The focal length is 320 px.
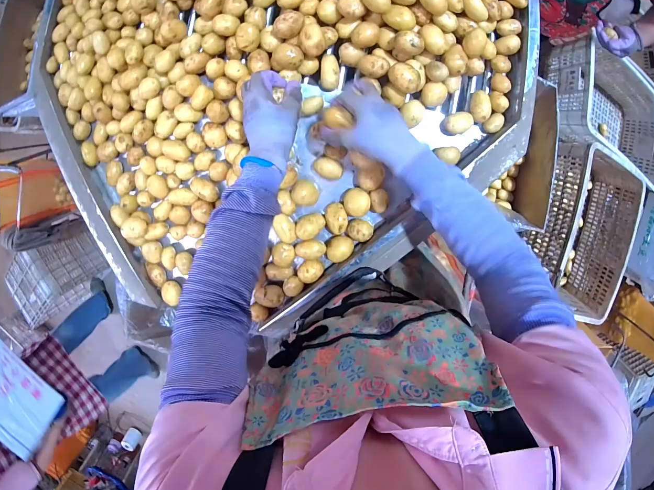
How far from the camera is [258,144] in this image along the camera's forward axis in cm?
38.0

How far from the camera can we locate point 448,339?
27.5 cm

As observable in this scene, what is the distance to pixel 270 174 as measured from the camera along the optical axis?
0.381 metres

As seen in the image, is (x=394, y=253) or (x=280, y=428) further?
(x=394, y=253)

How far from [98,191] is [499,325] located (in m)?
0.718

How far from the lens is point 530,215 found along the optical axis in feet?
2.556

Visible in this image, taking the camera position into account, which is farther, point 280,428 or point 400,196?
point 400,196

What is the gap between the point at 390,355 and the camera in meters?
0.278

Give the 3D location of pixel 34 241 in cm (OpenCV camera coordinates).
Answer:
(-102.6, -2.8, 78.8)

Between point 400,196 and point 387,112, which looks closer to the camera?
point 387,112

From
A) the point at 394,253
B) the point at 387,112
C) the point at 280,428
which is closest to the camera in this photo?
the point at 280,428

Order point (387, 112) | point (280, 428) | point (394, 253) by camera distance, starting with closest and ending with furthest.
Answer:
point (280, 428) → point (387, 112) → point (394, 253)

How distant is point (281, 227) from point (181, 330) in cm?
28.0

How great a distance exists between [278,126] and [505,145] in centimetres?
36.1

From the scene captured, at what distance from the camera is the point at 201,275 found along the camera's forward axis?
1.098 feet

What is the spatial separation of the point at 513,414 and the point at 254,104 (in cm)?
42.0

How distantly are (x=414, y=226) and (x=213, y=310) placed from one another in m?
0.332

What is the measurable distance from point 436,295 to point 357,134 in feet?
0.886

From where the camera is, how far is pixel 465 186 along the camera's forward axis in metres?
0.373

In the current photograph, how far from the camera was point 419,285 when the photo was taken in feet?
1.629

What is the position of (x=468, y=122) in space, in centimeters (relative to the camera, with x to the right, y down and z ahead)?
(23.9, -20.1, 46.9)

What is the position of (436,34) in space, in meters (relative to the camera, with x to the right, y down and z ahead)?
(0.179, -0.321, 0.397)

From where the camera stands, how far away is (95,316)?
1477mm
